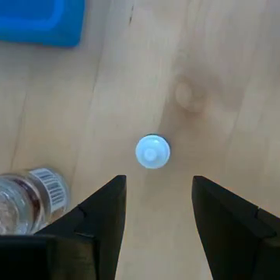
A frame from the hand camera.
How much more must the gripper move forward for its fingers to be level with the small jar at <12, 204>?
around 0.3 inches
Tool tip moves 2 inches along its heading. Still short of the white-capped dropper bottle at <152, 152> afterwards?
no
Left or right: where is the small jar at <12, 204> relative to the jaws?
left
